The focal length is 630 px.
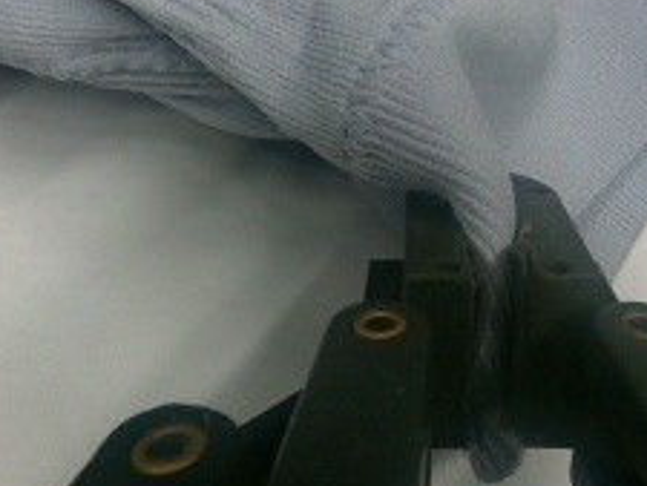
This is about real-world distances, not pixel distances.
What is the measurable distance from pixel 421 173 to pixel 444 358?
29 millimetres

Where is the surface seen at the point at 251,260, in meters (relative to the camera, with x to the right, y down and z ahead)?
(-0.013, 0.003, 0.126)

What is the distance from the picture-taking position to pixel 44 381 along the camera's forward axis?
118 mm

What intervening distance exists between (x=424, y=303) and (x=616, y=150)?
65 mm

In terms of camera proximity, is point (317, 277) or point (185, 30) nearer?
point (185, 30)

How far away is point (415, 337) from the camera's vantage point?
0.069 m

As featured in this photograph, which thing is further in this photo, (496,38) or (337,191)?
(337,191)

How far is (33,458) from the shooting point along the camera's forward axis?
114 mm

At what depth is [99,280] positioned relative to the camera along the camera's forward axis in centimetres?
12.4

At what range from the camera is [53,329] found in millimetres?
121

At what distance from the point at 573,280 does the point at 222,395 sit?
67 millimetres

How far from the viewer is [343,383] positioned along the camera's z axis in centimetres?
6.4

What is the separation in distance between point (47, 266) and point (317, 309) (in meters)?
0.051

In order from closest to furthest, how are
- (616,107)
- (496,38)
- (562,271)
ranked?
(562,271), (496,38), (616,107)

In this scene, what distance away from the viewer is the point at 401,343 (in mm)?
69

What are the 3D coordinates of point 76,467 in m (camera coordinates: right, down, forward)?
(-0.040, 0.037, 0.113)

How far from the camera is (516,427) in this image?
0.082 meters

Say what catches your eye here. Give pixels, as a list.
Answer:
- cloth [383,10]
